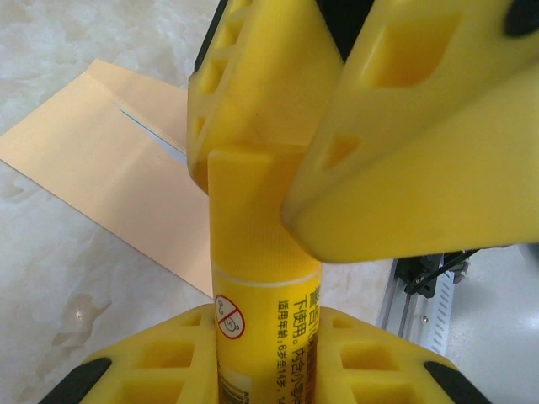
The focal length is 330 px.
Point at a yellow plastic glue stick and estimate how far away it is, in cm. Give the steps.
Location: (266, 279)
Opposite edges: (213, 277), (320, 272)
Size in the image = √((320 − 213)² + (277 − 272)²) = 107 px
True size ≈ 2.3 cm
Depth = focal length × true size / size in the image = 330 × 2.3 / 107 = 7.1 cm
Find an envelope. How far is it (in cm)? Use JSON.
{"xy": [102, 145], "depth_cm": 29.5}
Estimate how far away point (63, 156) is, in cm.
27.5
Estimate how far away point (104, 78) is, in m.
0.315
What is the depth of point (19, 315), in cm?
23.0
